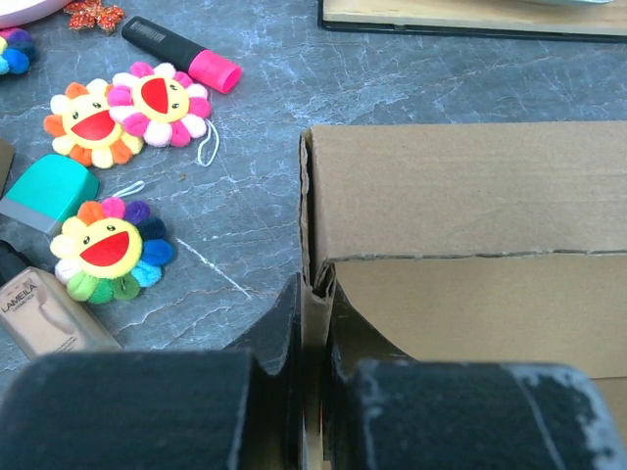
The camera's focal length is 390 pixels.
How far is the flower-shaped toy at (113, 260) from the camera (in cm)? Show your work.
Physical size ≈ 6.6 cm
Edges: (104, 201), (119, 298)
Size in the image = sqrt((119 - 104)^2 + (298 - 201)^2) = 98 px
Depth = focal length * physical size / size in the image = 390 * 6.6 / 98 = 26.3 cm
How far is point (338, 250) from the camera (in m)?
0.085
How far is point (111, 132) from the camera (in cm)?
27.1
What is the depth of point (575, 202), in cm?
9.7
